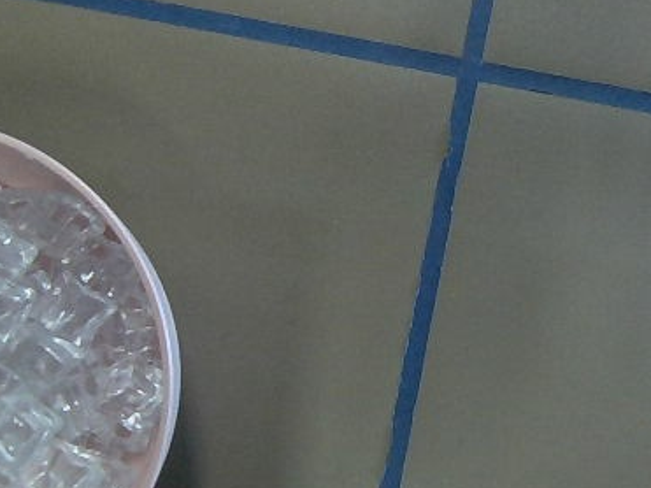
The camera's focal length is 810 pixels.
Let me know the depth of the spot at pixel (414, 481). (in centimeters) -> About 39.3 centimetres from the camera.
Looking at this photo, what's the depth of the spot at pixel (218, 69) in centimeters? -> Looks like 41.4 centimetres.
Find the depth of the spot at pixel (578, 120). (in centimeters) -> Looks like 39.3 centimetres.
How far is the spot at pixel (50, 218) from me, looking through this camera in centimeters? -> I'd say 36.7 centimetres.
